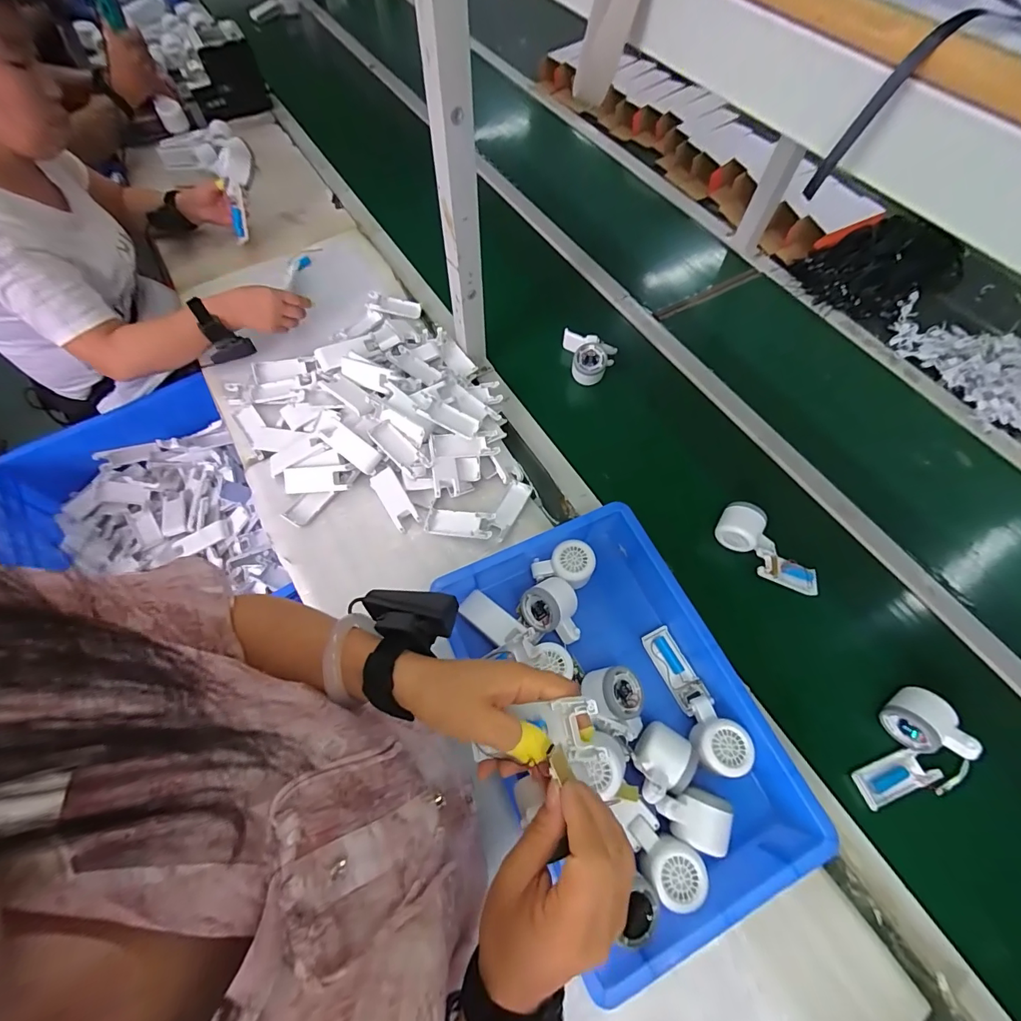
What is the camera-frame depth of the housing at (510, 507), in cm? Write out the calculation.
Edges: (529, 485), (497, 537)
True size across the view ≈ 9.2 cm
Size in the image = √((529 − 497)² + (537 − 485)²) = 61 px
Focal length ≈ 440 px
Depth = focal length × true size / size in the image = 440 × 9.2 / 61 = 66.4 cm
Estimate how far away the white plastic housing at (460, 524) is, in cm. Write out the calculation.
Edges: (424, 523), (495, 530)
True size across the view ≈ 10.6 cm
Size in the image = √((495 − 424)² + (530 − 523)²) = 71 px
Depth = focal length × true size / size in the image = 440 × 10.6 / 71 = 65.7 cm
